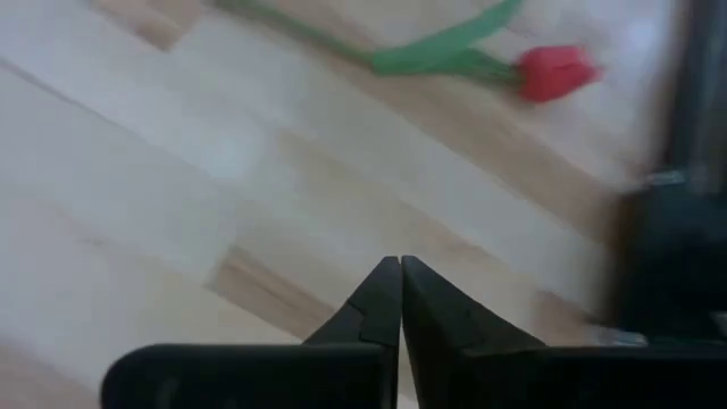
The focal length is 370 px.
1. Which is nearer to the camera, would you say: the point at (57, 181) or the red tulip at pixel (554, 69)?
Going with the point at (57, 181).
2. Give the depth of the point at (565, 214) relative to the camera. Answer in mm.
Looks like 227 mm.
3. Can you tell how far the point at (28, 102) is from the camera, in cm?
16.4 cm or so.
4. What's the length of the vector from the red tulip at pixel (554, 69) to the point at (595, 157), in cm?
It's about 6.9 cm.
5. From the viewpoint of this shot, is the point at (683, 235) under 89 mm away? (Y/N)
N.
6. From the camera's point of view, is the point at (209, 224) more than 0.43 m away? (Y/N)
N.
